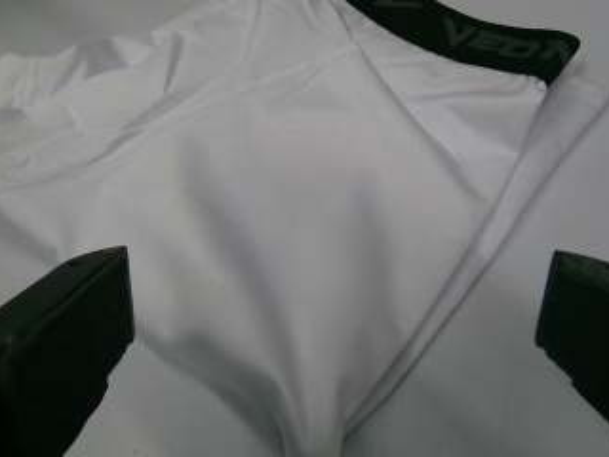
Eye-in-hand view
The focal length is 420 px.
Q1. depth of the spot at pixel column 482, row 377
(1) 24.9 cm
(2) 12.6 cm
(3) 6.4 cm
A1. 2

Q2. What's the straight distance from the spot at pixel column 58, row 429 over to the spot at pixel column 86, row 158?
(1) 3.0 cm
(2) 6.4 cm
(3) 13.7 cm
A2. 3

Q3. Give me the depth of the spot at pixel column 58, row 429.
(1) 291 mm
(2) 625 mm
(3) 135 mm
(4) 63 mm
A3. 4

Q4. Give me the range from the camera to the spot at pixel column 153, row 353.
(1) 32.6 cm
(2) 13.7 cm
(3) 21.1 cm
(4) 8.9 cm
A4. 2

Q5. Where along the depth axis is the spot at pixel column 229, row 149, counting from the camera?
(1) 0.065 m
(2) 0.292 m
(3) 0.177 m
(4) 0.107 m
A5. 3

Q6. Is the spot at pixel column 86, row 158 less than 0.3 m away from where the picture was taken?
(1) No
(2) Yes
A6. 2

